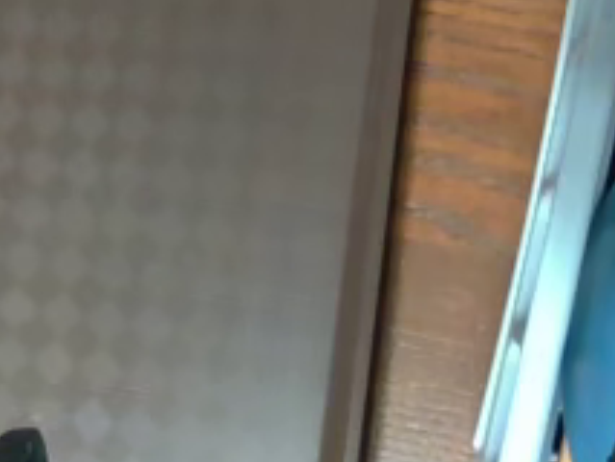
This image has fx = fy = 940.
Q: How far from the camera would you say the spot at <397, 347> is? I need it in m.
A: 0.320 m.
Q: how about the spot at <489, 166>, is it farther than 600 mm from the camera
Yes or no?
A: No.
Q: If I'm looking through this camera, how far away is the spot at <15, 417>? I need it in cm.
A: 34.5 cm.
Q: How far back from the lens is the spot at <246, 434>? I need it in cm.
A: 32.6 cm.
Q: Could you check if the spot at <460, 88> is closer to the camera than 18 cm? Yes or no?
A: No.
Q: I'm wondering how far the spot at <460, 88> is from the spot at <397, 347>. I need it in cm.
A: 9.1 cm.
